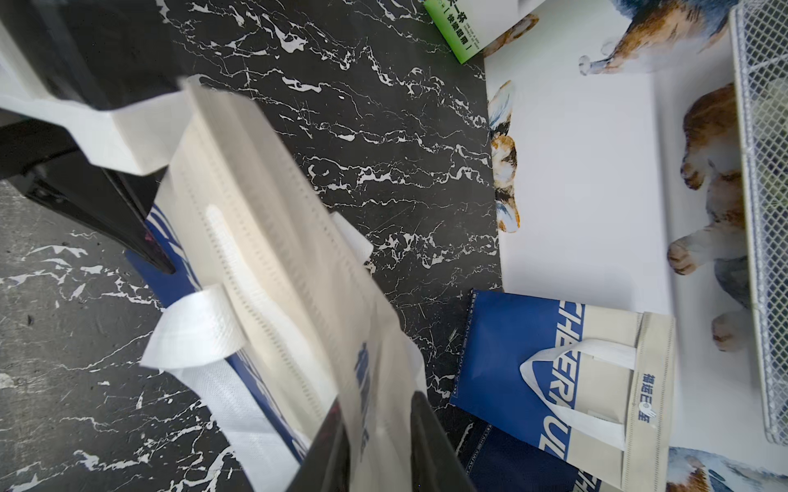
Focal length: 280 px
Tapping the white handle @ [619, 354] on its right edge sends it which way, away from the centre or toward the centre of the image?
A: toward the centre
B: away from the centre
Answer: A
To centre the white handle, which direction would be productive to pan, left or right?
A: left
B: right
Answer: B
